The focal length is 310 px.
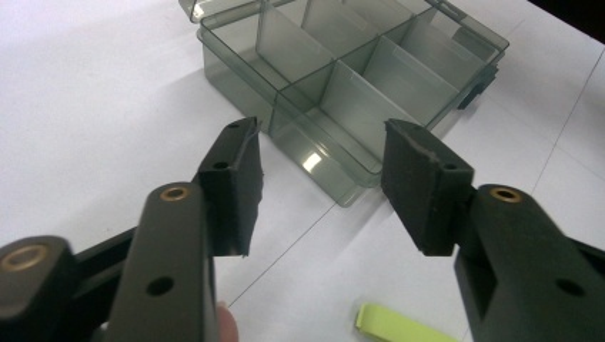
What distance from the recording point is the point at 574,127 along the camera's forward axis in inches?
11.03

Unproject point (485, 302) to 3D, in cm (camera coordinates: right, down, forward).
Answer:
(4.0, 2.9, 6.7)

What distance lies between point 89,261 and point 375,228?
0.459 feet

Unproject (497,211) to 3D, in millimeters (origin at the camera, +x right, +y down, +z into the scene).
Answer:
(43, 9, 68)

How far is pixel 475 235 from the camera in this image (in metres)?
0.07

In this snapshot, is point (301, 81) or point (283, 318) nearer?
point (283, 318)

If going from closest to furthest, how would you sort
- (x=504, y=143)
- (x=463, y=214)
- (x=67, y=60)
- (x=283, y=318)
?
(x=463, y=214) < (x=283, y=318) < (x=67, y=60) < (x=504, y=143)

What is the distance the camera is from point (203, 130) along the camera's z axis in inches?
7.17

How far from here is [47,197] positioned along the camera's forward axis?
0.467 feet

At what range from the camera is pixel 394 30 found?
21.4 cm

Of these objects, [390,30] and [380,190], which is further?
[390,30]

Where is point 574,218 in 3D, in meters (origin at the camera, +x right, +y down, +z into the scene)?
(0.193, 0.034, 0.218)

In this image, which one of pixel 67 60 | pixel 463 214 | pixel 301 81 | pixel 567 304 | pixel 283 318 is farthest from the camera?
pixel 67 60

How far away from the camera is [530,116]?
27.3 centimetres

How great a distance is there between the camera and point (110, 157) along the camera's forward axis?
0.524 feet

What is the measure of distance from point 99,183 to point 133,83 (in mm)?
70

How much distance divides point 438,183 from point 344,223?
3.80 inches

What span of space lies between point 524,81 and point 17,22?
0.41 meters

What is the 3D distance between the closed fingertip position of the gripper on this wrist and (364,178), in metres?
0.04

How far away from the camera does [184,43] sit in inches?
8.53

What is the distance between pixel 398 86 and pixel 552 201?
141mm

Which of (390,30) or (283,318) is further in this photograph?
(390,30)

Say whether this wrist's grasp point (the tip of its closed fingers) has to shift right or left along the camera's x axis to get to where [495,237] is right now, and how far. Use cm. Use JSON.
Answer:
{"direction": "right", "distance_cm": 3.5}

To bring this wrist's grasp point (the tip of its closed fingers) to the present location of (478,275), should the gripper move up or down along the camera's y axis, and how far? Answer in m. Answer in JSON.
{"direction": "down", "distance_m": 0.029}

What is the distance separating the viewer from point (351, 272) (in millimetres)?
158

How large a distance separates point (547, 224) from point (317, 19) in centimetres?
21.2

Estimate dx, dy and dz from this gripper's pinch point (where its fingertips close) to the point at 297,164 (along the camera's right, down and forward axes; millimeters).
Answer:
(-8, 1, 75)
